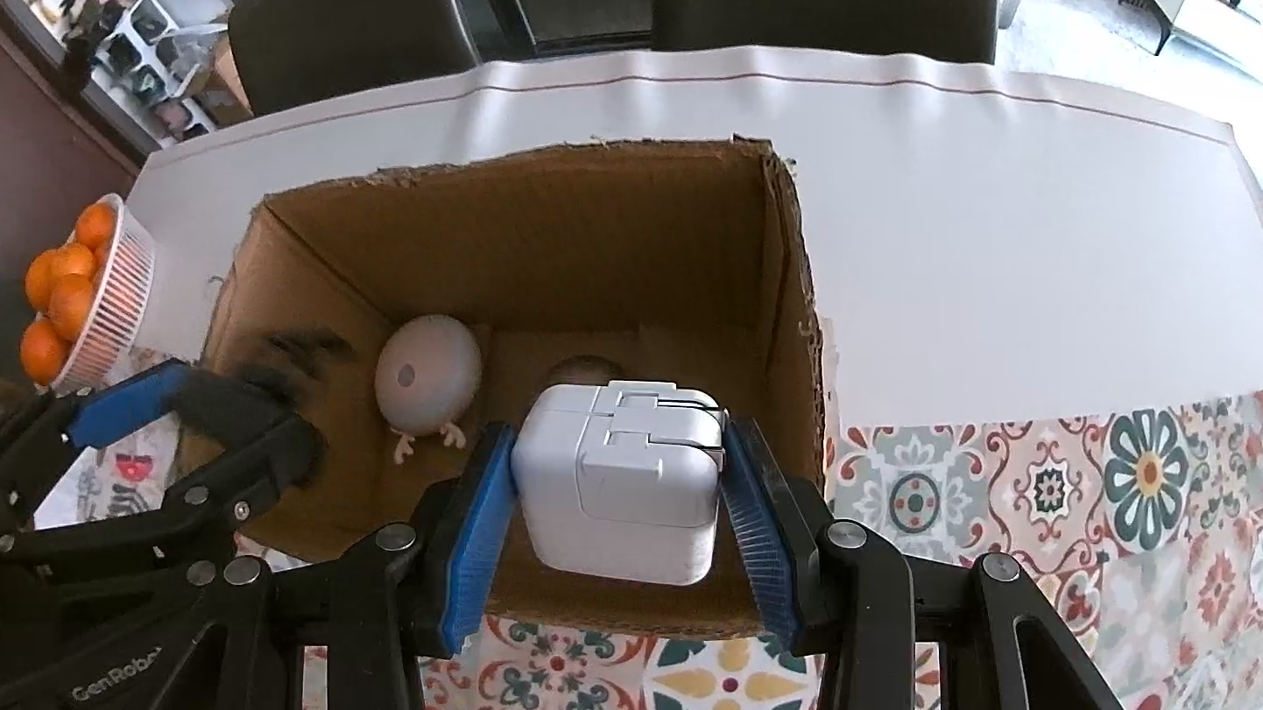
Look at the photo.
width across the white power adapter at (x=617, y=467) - 4.0 cm.
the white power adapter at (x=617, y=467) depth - 9.5 cm.
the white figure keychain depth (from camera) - 27.4 cm.
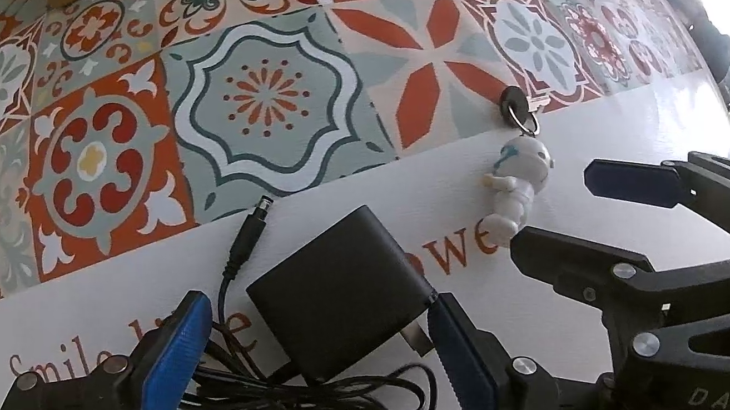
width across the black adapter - 5.2 cm.
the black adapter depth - 10.9 cm.
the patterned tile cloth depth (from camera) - 15.6 cm.
